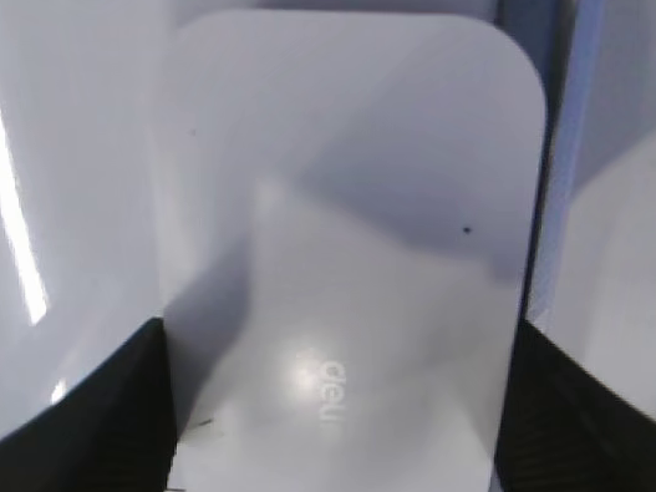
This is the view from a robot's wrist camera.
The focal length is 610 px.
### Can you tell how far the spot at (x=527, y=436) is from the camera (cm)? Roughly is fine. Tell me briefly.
Estimated at 10 cm.

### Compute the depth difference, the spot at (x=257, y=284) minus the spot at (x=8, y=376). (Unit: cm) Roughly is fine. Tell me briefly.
-7 cm, approximately.

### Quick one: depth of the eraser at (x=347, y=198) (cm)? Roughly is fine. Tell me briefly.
Maybe 10 cm.

